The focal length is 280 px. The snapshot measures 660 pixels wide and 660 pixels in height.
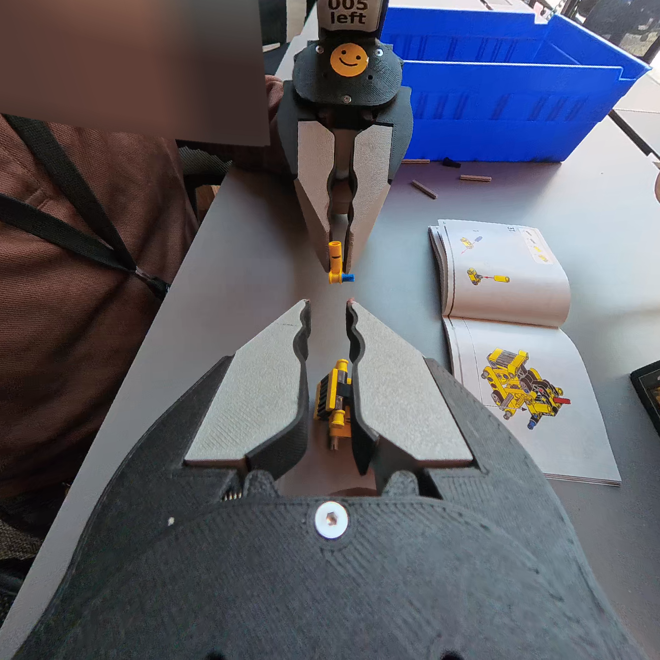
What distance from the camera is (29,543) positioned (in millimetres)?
625

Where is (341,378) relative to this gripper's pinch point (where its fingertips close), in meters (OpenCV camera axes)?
(0.007, 0.044, 0.015)

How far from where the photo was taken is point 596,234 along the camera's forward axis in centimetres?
30.8

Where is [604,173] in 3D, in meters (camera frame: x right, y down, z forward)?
(0.373, -0.214, 0.377)

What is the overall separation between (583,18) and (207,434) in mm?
4151

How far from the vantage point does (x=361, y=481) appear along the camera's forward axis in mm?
174

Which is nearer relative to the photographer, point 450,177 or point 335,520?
point 335,520

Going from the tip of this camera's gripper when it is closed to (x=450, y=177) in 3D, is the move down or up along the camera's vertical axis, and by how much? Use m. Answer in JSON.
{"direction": "up", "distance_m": 0.182}

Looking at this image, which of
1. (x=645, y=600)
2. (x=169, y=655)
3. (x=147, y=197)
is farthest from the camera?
(x=147, y=197)

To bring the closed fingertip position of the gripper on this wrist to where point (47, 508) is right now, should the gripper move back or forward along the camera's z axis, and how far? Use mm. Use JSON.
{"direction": "forward", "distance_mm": 121}

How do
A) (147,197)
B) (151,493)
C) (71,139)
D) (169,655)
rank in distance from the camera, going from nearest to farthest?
1. (169,655)
2. (151,493)
3. (71,139)
4. (147,197)

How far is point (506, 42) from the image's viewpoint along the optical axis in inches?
16.39

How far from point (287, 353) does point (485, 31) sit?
594 mm

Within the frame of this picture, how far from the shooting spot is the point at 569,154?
1.228 feet

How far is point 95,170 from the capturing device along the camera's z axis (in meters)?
0.207

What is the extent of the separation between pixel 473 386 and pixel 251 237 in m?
0.245

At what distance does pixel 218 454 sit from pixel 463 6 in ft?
4.892

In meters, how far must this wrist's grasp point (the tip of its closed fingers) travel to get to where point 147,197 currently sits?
0.220

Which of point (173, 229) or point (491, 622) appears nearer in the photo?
point (491, 622)

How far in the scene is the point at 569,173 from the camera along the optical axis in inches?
14.72

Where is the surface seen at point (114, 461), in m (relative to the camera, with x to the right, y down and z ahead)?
(-0.135, 0.082, 0.174)

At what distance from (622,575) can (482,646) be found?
0.680ft

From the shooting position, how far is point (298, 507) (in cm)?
5.2

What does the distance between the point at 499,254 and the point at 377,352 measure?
21.8 centimetres

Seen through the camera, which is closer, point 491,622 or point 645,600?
point 491,622

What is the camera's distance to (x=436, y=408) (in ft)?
0.252

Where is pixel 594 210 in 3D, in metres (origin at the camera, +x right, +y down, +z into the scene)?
(0.317, -0.144, 0.332)
